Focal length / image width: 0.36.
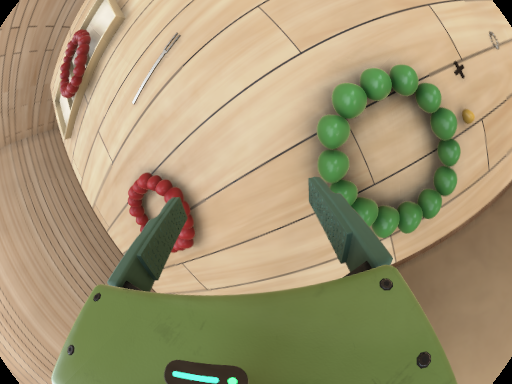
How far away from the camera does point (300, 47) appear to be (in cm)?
15.9

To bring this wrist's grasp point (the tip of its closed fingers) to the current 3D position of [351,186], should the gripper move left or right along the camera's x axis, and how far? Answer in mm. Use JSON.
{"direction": "right", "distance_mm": 114}

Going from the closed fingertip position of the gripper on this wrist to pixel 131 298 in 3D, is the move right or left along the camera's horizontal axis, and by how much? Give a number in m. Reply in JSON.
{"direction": "left", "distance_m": 0.031}

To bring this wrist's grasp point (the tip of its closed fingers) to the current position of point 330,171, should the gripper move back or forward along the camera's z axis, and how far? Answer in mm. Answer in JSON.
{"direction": "forward", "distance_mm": 28}

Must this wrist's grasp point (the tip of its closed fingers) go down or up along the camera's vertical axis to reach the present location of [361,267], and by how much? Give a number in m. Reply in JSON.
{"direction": "down", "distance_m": 0.024}

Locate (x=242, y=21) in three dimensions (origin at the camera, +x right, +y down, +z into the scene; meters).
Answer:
(-0.017, -0.212, 0.158)

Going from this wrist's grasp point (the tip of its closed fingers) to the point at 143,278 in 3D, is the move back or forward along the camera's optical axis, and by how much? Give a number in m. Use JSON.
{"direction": "back", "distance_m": 0.064}

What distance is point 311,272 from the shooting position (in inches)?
10.87

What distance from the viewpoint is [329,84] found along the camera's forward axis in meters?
0.169

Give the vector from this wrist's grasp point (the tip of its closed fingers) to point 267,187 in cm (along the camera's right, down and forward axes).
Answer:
(2.5, -1.2, 9.2)

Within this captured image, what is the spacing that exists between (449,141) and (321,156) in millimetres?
172

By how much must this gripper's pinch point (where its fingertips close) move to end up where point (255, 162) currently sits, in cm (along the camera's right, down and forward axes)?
(0.9, -4.3, 8.3)

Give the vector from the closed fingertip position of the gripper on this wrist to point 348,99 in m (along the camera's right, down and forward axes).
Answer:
(0.095, -0.092, -0.006)

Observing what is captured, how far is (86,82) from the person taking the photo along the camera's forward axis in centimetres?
24.2

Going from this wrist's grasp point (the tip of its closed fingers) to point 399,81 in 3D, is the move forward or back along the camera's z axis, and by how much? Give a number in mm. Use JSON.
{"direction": "back", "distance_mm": 25}

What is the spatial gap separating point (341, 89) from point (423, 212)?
0.181 meters

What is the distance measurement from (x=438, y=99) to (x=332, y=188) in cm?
16.6

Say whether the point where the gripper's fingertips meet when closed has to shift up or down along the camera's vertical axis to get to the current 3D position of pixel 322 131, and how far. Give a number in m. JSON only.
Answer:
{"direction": "up", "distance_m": 0.066}

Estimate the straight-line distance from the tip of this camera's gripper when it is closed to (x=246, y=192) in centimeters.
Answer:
10.4

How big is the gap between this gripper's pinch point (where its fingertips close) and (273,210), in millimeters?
110
